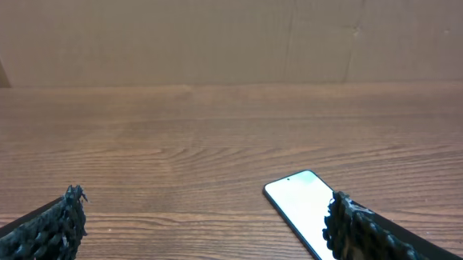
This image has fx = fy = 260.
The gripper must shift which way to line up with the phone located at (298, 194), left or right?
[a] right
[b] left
a

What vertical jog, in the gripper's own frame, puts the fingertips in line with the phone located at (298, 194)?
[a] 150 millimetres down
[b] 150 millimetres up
a

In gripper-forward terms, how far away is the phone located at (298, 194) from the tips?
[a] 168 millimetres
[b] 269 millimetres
a

